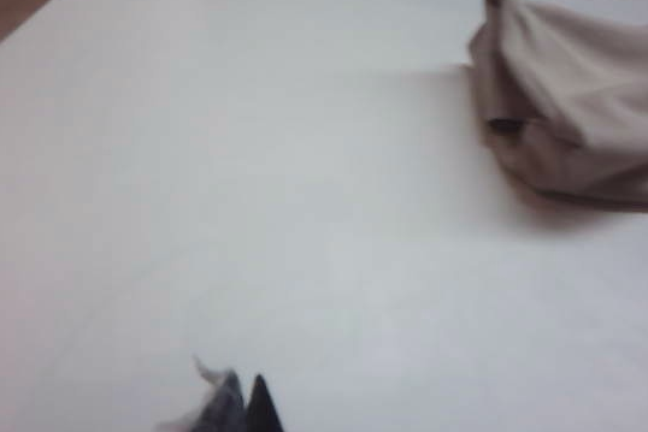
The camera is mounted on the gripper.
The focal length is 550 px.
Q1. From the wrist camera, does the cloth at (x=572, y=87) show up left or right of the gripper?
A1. Right, I think.

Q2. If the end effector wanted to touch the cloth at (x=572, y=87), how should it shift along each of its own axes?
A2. The gripper should go 7.4in to the right, 1.7in down and 11.0in forward.

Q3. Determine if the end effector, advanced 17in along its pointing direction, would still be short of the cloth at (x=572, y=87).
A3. No.

